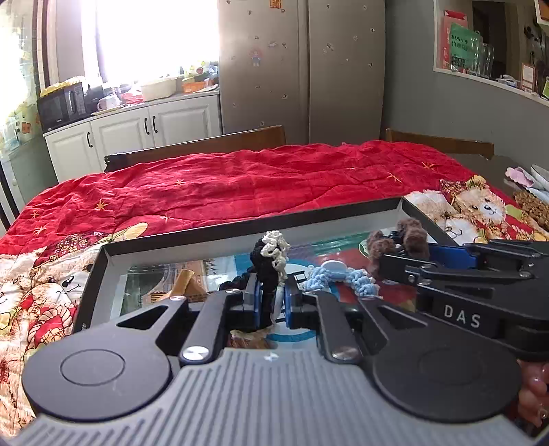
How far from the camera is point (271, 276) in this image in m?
0.14

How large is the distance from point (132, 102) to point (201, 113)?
51.0 cm

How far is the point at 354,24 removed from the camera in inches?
39.68

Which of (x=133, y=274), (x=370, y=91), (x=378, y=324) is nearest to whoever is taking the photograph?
(x=378, y=324)

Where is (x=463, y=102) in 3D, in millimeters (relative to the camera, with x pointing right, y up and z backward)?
(839, 507, -795)

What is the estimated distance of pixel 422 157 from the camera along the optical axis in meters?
0.46

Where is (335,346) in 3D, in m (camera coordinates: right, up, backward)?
(0.018, -0.036, -0.063)

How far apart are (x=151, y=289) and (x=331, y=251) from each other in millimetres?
170

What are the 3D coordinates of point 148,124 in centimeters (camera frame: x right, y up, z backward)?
(-79.5, 60.4, -143.3)

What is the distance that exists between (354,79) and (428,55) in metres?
0.44

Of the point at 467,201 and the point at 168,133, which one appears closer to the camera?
the point at 467,201

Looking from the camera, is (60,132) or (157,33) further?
(157,33)

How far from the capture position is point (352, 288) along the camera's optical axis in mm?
185

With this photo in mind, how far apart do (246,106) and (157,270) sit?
44.97 inches

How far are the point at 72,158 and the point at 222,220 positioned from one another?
1.82 m

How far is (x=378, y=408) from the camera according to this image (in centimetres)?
3.9

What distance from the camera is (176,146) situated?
588mm

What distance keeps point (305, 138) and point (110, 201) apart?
1.16m

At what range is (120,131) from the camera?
1.40 m

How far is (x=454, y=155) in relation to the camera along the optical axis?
562 mm

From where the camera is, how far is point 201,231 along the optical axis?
0.22 m

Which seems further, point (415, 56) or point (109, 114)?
point (109, 114)

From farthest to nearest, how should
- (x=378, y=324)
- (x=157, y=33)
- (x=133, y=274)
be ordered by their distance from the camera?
1. (x=157, y=33)
2. (x=133, y=274)
3. (x=378, y=324)
